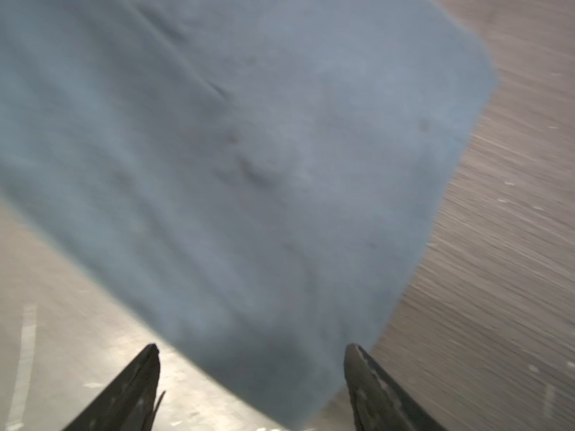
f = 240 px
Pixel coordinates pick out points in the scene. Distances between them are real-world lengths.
I want to know how far the point at (478, 367) is from the point at (412, 108). Use a full sentence.

From the point at (478, 367) to the point at (412, 108) it is 16.7 centimeters.

What is the true 3D distance from the point at (19, 297) to the point at (360, 202)? Use a full sentence.

Going straight from the point at (19, 297) to the point at (360, 202) covers 24.9 centimeters.

Could you estimate how far the point at (103, 330) is from the camera? Use a full sentence.

In this image, the depth of the point at (103, 330) is roughly 14.5 centimeters.

What's the camera depth reading for the point at (478, 367)? Use a full sentence.

From where the picture was taken, the point at (478, 367) is about 15.8 centimeters away.

If I drew a straight line from the point at (449, 220) to the point at (103, 330), how long would it be? Use a full sentence.

The straight-line distance between the point at (449, 220) and the point at (103, 330) is 24.4 centimeters.

How much distance separates the camera from the point at (19, 297)? Use a full sentence.

The camera sees the point at (19, 297) at a depth of 14.6 centimeters.

